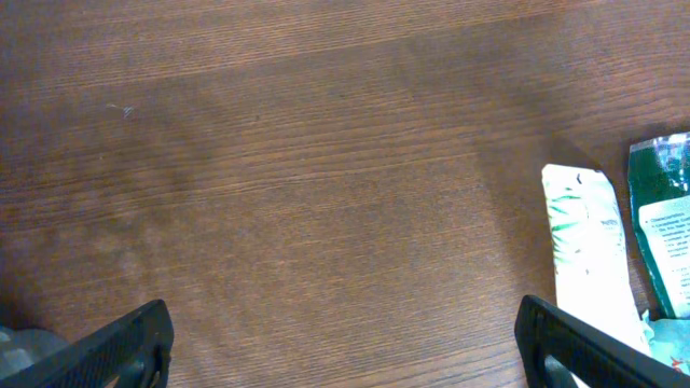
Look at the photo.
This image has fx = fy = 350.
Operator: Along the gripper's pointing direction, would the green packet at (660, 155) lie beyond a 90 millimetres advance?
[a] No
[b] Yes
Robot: [b]
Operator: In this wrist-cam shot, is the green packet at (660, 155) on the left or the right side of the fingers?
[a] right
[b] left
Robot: [a]
